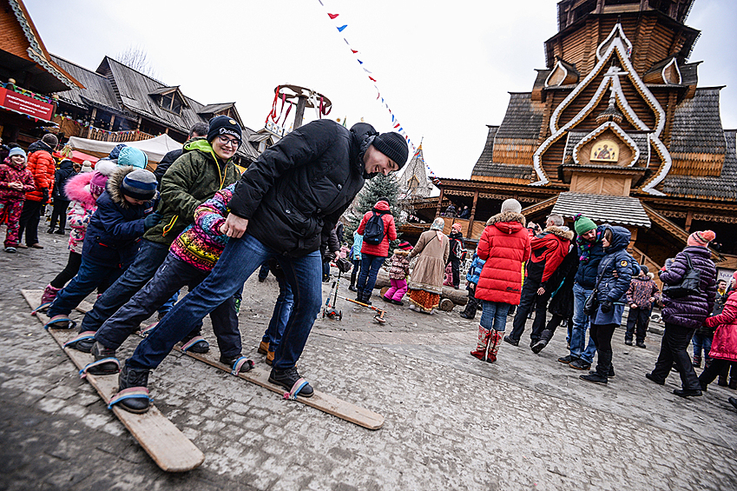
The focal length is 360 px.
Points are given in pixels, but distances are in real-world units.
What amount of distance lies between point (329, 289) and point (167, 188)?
5475 millimetres

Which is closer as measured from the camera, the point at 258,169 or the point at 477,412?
the point at 258,169

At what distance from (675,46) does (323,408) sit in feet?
107

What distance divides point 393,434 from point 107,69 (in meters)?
36.7

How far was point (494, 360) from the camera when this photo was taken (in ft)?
14.1

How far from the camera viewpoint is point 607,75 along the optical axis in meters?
21.9

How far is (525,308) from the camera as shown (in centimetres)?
577

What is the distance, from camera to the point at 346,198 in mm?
2439

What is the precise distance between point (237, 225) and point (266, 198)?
25 cm

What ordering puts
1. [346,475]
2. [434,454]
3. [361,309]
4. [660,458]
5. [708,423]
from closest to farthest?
[346,475]
[434,454]
[660,458]
[708,423]
[361,309]

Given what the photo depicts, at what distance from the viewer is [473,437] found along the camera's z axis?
2303mm

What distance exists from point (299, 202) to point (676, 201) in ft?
69.2

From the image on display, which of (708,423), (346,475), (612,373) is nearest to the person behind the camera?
(346,475)

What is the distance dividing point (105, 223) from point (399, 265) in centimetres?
551

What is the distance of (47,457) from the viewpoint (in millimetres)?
1500

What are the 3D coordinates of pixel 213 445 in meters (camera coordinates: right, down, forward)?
(-0.76, 0.98, 1.78)

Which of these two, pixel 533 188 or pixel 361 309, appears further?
pixel 533 188

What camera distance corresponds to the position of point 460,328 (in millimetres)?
6371

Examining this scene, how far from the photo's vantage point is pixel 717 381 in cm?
624

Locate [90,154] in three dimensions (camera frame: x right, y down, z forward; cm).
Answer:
(-1162, -381, 1520)

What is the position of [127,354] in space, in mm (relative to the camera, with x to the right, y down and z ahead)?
(-1728, 777, 2602)

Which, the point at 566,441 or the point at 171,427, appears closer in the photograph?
the point at 171,427

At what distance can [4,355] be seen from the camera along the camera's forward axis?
2260 millimetres
